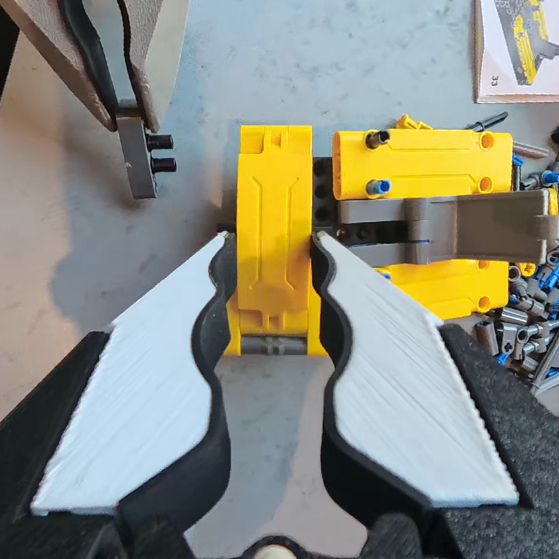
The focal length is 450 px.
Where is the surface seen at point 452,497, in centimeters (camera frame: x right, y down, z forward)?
(2.5, 3.1, 6.4)

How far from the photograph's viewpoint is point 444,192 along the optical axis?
0.554 ft

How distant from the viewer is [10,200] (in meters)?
0.155

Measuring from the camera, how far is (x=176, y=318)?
0.321 ft

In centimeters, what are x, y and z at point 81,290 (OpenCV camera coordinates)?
(-7.3, 0.4, 16.6)

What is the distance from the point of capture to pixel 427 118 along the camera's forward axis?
0.199m

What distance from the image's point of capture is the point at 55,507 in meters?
0.062

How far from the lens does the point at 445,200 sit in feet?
0.542

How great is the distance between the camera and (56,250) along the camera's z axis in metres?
0.161

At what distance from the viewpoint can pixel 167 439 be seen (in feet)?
0.234

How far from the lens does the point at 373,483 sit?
0.221 feet

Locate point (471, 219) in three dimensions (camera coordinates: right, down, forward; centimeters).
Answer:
(7.0, -2.2, 16.4)
